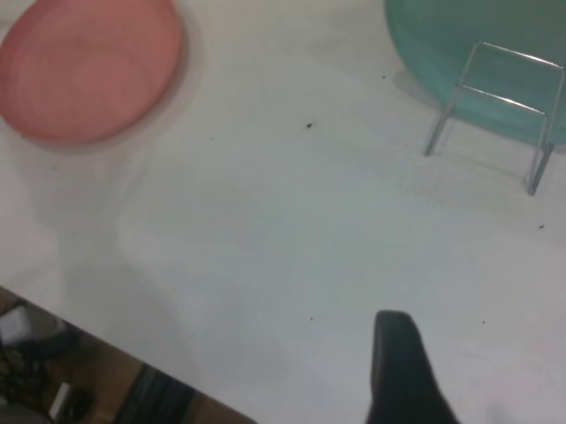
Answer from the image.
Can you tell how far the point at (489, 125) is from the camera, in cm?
The camera is 44.4 centimetres from the point at (489, 125).

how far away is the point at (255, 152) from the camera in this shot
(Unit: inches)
The camera is 19.3 inches from the point at (255, 152).

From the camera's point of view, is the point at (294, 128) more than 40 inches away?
no

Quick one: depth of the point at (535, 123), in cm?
Maybe 42.4 centimetres.

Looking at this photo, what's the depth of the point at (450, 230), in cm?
Roughly 42.6 centimetres.

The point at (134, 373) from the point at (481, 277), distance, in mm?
About 1106 millimetres.

